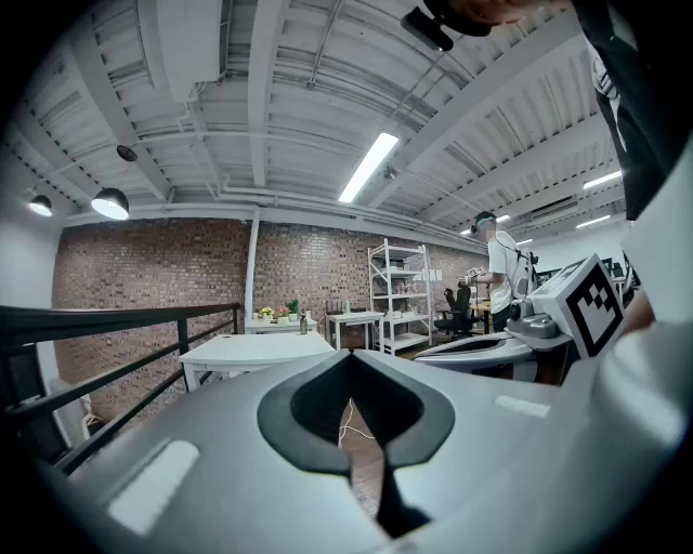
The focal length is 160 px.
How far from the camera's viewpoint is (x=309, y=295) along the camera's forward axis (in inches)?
101.48

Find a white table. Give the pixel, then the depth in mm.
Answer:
(259, 353), 733 mm

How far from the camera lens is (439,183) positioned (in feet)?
8.087

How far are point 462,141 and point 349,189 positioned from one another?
1.688 metres

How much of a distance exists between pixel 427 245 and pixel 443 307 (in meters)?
1.705

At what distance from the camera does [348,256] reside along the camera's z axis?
296.2 centimetres

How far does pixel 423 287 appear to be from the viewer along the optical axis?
3.634 metres

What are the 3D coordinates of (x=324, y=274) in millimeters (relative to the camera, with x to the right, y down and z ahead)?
(-381, 5, 2738)

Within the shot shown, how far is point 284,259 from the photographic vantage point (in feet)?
8.218

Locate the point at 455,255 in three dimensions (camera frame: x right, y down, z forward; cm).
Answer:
(332.5, -55.6, 448.7)

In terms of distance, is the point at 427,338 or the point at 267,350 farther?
the point at 427,338

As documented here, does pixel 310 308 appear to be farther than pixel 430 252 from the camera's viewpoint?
No

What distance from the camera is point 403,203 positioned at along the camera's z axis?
10.454 ft

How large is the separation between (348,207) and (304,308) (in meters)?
1.833

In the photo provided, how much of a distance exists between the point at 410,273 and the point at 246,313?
269.0 cm

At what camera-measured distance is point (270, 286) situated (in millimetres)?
2359

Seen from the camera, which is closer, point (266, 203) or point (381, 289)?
point (266, 203)

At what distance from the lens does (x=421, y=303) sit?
3.478 meters
